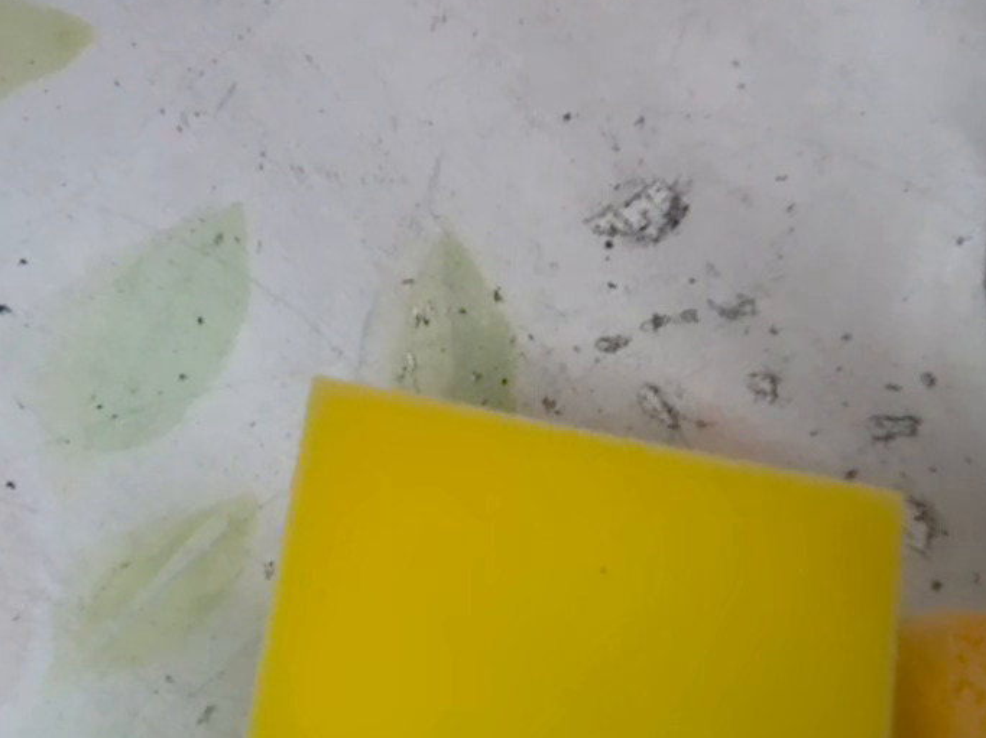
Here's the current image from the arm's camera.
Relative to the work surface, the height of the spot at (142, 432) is 0.000 m.
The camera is 0.165 m above the work surface.
